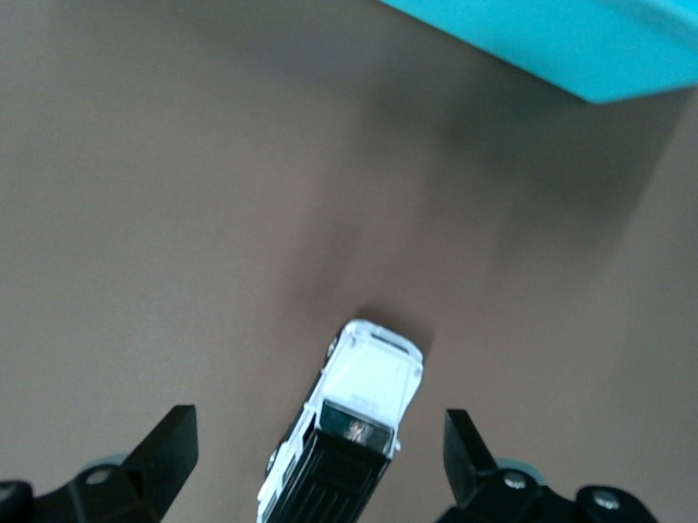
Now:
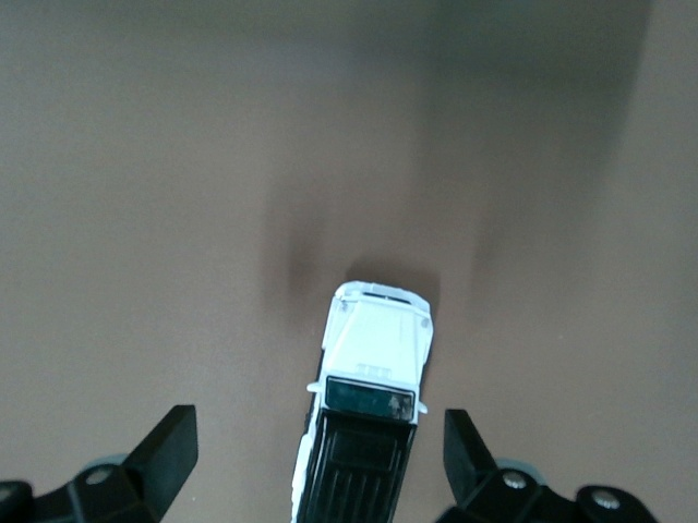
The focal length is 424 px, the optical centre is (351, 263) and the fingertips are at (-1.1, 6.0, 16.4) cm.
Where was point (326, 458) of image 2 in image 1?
[309, 470]
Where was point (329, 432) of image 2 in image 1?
[317, 448]
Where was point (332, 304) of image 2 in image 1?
[341, 336]
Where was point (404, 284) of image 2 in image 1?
[403, 332]
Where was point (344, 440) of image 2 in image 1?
[327, 459]
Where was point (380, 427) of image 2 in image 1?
[359, 454]
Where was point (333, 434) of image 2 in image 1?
[320, 451]
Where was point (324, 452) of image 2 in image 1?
[308, 465]
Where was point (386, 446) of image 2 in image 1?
[362, 471]
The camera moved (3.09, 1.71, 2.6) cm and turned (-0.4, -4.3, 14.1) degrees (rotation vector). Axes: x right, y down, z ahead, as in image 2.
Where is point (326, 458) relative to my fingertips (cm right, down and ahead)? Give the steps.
Same point in image 1: (309, 470)
Lens distortion: small
Corrected for the turn = (309, 470) rotated by (0.4, 4.3, -14.1) degrees = (392, 466)
Shift in x = 392 - 326 = 66 px
Pixels from centre = 392 - 351 = 41 px
Depth = (focal length * move right - pixels from centre * move ahead) / shift = (424 * 3.09 - 41 * 2.6) / 66 = (1310.16 - 106.6) / 66 = 1203.56 / 66 = 18.2 cm
Right of the camera = (x - centre x) * depth / focal length = (326 - 351) * 18.2 / 424 = -1.1 cm
Down from the camera = (y - centre y) * depth / focal length = (458 - 263) * 18.2 / 424 = 8.4 cm
Offset = (right, down, depth) - fingertips = (-1.1, 8.4, 18.2) - (-1.1, 6.0, 16.4) = (0.0, 2.4, 1.8) cm
Between the fingers? no
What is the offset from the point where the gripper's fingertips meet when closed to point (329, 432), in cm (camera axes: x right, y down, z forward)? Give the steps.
Same point in image 1: (317, 448)
Lens distortion: small
Corrected for the turn = (317, 448) rotated by (0.4, 4.3, -14.1) degrees = (394, 443)
Shift in x = 394 - 329 = 65 px
Pixels from centre = 394 - 351 = 43 px
Depth = (focal length * move right - pixels from centre * move ahead) / shift = (424 * 3.09 - 43 * 2.6) / 65 = (1310.16 - 111.8) / 65 = 1198.36 / 65 = 18.4 cm
Right of the camera = (x - centre x) * depth / focal length = (329 - 351) * 18.4 / 424 = -1.0 cm
Down from the camera = (y - centre y) * depth / focal length = (432 - 263) * 18.4 / 424 = 7.3 cm
Offset = (right, down, depth) - fingertips = (-1.0, 7.3, 18.4) - (-1.1, 6.0, 16.4) = (0.1, 1.3, 2.0) cm
Between the fingers? no
